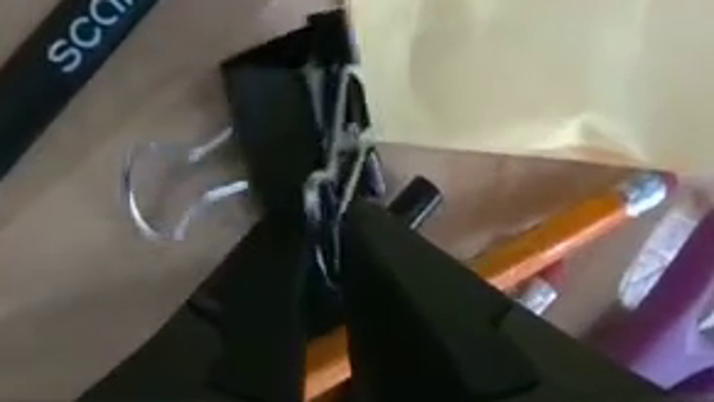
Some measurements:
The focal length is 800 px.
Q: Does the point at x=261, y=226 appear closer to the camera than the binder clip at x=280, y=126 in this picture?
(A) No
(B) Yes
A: (B)
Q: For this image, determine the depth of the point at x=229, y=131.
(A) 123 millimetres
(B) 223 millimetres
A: (A)
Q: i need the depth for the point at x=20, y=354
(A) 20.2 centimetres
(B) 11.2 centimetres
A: (B)
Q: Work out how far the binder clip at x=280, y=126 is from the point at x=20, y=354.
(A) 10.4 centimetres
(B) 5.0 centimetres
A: (B)
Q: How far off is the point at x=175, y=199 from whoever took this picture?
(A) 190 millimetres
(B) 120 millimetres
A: (B)
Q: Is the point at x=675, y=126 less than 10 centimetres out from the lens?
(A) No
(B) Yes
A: (A)
